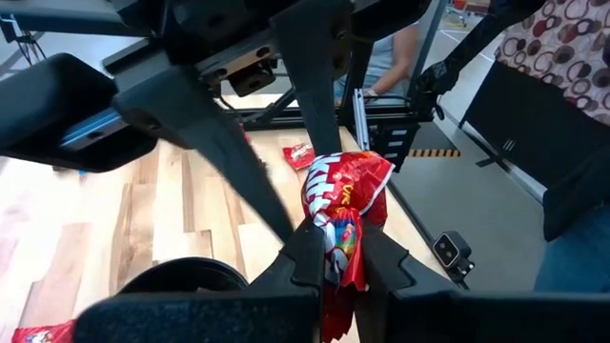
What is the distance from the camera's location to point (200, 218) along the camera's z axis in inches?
20.76

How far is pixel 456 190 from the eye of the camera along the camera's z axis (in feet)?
6.698

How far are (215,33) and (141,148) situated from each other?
0.252ft

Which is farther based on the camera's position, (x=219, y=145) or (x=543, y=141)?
(x=543, y=141)

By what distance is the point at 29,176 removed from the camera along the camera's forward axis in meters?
0.539

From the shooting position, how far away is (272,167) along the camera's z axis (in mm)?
654

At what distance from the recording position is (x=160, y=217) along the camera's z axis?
515 millimetres

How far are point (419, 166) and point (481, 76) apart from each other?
1.043m

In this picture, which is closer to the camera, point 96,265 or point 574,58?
point 96,265

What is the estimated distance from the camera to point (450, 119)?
2.813 m

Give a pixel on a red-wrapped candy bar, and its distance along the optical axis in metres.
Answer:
(345,194), 0.102 metres

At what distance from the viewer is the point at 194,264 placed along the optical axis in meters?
0.342

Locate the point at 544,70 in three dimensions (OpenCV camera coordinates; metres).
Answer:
(1.564, -0.690, 2.016)

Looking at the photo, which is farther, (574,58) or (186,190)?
(574,58)

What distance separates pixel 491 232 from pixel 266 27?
6.661 ft

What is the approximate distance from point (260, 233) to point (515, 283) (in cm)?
159.2

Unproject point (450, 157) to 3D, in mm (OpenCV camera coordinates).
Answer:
(1081, -127, 2333)

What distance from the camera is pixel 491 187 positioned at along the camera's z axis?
2.127 m

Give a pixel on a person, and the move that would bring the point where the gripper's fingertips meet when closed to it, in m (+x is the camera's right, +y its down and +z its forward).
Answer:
[563, 57], offset (1.583, -0.746, 1.791)
